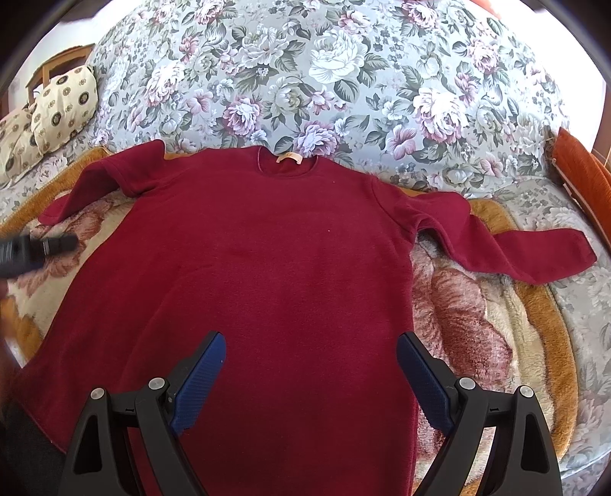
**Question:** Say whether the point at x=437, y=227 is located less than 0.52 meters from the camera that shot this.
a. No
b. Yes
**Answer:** b

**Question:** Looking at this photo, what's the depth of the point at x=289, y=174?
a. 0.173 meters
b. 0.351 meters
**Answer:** b

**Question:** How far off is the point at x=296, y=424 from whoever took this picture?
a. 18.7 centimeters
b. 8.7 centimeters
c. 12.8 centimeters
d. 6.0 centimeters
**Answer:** c

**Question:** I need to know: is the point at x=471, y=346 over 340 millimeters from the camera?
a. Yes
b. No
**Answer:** b

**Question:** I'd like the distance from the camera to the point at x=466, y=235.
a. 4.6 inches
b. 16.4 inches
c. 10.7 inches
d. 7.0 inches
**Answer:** c

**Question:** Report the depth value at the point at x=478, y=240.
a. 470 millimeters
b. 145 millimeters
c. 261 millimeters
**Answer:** c

